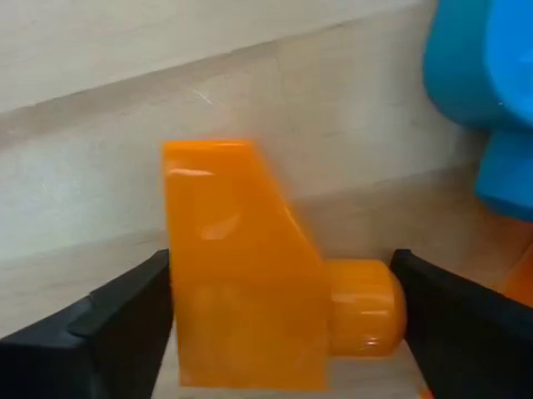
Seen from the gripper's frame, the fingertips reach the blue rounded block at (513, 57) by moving 4.1 centimeters right, 5.8 centimeters up and 2.2 centimeters back.
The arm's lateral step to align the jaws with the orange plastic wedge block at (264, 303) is 0.7 centimeters left.
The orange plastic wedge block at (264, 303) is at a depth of 8.8 centimeters.
